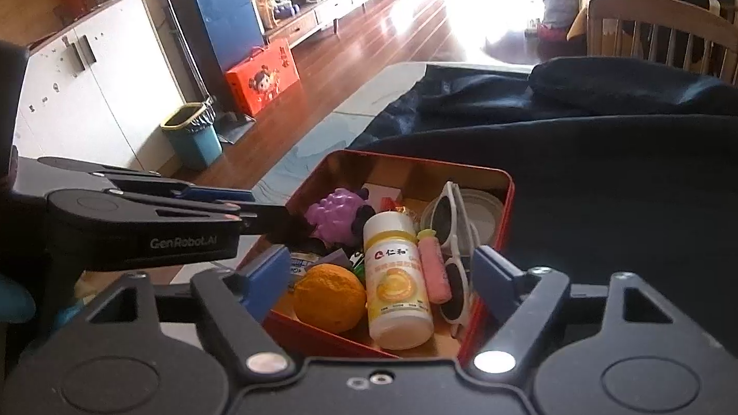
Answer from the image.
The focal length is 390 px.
Cutting away the image from the top down, is the white bottle at (400, 321) gone before the purple toy? no
Measuring distance in pixels from the image's bottom edge, which of the purple toy or the round orange fruit at (328, 298) is farther? the purple toy
